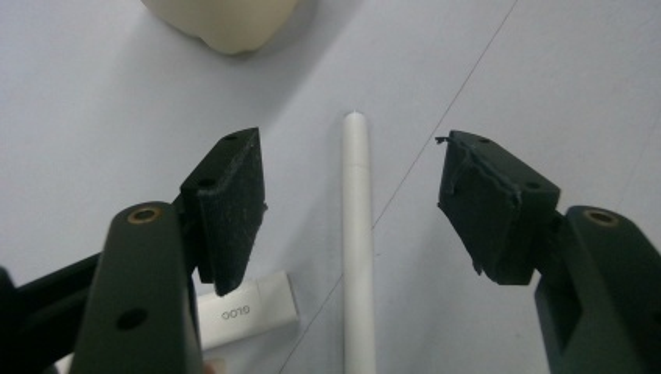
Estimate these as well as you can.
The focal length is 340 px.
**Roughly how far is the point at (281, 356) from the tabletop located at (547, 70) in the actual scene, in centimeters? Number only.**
19.6

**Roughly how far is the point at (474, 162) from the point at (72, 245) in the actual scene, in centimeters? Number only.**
17.2

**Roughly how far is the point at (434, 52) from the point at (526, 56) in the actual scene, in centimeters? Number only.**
5.0

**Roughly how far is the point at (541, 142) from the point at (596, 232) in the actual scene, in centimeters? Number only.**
11.6

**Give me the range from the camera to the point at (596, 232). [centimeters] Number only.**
7.0

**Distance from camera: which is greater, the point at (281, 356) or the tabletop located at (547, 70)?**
tabletop located at (547, 70)

